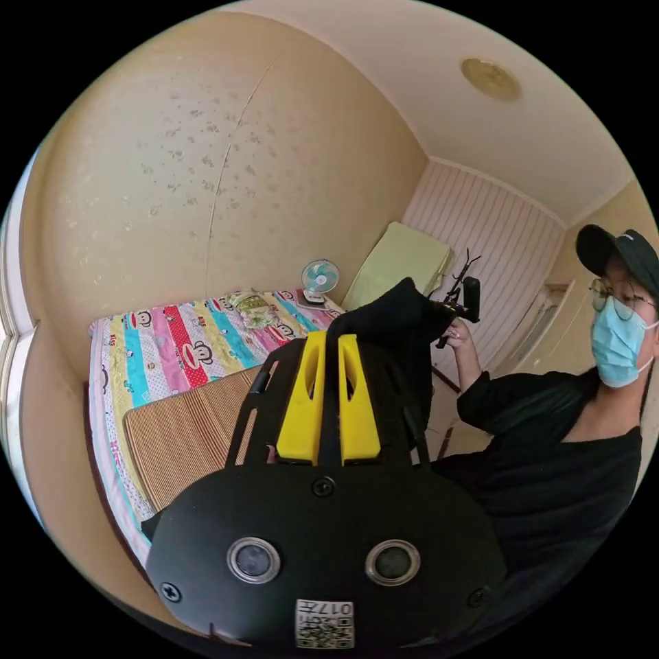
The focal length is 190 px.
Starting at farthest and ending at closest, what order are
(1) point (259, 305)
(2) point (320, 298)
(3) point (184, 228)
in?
(2) point (320, 298)
(1) point (259, 305)
(3) point (184, 228)

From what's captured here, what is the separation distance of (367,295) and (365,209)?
116.8 cm

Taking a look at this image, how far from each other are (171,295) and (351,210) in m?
1.955

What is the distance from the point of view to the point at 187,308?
125.1cm

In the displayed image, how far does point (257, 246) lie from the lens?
148.9 centimetres

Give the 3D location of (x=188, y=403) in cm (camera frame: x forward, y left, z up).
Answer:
(76.5, 72.0, -33.1)

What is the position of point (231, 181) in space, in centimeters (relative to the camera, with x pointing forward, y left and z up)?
(99.2, 72.4, 109.4)

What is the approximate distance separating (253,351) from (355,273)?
6.433 ft

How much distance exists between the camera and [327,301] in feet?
7.125

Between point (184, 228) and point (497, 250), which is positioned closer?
point (184, 228)

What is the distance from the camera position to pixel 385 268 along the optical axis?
99.11 inches

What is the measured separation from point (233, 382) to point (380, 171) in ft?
8.417

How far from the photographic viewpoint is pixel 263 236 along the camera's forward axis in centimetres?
147.4

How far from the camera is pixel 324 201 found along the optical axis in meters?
1.622

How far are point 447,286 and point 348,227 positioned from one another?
1.564 m

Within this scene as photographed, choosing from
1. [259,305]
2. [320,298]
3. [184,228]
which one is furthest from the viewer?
[320,298]

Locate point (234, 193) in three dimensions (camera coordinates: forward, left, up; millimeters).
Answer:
(1066, 722, 1037)

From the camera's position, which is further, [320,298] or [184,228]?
[320,298]

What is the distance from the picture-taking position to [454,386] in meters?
2.725

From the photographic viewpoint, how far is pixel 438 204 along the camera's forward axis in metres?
2.110

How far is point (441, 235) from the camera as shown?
2243 millimetres

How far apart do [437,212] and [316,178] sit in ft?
5.928

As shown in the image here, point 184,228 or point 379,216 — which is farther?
point 379,216
